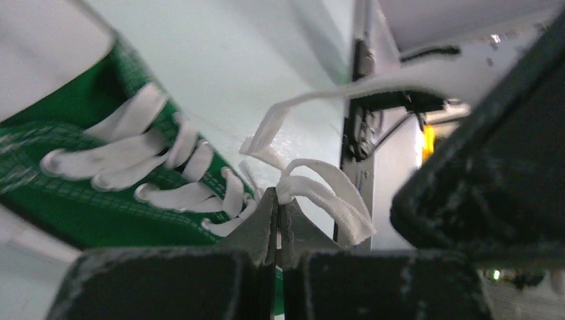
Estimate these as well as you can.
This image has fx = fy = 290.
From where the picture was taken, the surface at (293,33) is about 328 mm away.
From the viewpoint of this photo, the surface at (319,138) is 360 mm away.
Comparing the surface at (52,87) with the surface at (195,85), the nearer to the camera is the surface at (52,87).
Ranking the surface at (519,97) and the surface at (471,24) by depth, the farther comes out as the surface at (471,24).
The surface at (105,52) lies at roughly 115 mm from the camera.
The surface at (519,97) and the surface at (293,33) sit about 321 mm from each other.
